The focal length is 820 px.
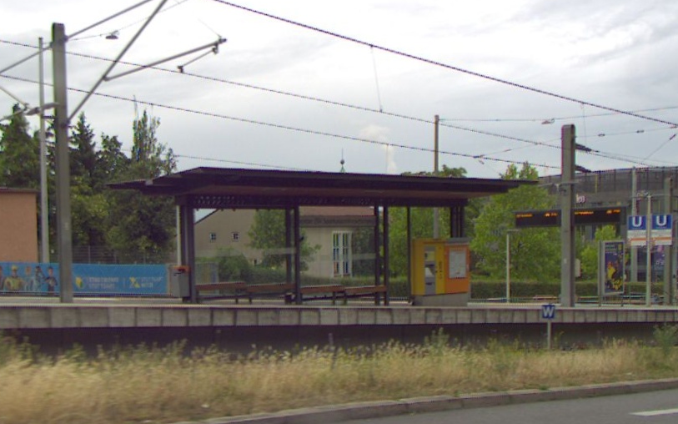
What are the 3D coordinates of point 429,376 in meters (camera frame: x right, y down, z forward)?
(1.30, 2.35, 12.49)

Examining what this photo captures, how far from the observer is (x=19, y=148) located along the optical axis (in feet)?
201

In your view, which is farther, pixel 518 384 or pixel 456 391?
pixel 518 384

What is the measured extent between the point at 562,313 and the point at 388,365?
14430 mm

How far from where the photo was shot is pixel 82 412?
795 centimetres

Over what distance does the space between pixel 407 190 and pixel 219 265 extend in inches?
946

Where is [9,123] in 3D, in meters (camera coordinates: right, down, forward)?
(-25.80, -6.91, 61.99)

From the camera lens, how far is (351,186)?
2199 cm

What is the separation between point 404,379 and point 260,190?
9500 mm

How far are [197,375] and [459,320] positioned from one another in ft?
48.2

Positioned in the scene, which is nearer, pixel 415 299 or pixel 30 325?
pixel 30 325

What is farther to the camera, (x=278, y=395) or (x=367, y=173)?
(x=367, y=173)

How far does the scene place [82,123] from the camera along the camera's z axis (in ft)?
229

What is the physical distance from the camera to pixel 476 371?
13461 millimetres

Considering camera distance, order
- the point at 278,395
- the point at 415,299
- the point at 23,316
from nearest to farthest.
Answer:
the point at 278,395 → the point at 23,316 → the point at 415,299

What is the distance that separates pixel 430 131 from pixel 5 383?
161 ft

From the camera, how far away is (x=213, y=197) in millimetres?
19702

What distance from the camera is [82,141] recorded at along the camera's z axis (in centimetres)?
6935

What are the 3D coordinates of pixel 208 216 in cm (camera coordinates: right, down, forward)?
(-1097, 30, 6836)

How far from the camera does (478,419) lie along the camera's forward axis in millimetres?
9902

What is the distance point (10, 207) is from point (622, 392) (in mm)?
39949

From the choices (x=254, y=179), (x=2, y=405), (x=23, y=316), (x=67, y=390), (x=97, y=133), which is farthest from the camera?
(x=97, y=133)

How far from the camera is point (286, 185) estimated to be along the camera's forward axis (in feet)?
66.2
